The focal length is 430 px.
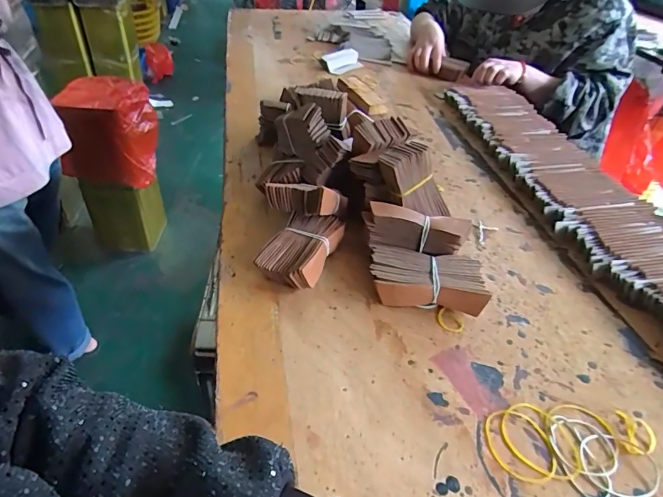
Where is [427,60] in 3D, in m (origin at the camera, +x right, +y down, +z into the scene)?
(0.232, -0.458, 1.063)

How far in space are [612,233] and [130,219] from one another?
5.225ft

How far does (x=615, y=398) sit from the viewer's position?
438 mm

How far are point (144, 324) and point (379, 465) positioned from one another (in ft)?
4.574

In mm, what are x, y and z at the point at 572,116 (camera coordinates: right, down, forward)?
(532, -294, 993)

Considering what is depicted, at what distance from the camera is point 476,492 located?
1.182 feet

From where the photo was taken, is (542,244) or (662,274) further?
(542,244)

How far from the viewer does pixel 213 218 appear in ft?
6.633

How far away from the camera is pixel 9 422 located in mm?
224

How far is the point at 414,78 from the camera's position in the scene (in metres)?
1.082

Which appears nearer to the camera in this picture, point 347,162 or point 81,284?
point 347,162

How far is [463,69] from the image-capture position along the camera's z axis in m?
1.072

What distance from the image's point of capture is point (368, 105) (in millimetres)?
865

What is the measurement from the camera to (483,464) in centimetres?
37.9

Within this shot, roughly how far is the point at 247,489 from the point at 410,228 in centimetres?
37.2

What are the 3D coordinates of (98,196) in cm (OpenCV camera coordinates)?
(-92.8, -20.6, 164.6)

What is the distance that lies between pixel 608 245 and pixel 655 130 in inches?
57.19

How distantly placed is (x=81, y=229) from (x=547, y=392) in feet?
6.149

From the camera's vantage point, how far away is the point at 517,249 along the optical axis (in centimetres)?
60.4

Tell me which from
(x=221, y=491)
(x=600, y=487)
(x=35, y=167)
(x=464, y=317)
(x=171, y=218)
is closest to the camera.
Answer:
(x=221, y=491)

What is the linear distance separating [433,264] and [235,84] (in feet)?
2.429

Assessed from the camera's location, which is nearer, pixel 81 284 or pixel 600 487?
pixel 600 487

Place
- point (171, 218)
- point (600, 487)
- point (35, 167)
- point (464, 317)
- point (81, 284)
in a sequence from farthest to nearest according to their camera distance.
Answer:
point (171, 218) > point (81, 284) > point (35, 167) > point (464, 317) > point (600, 487)
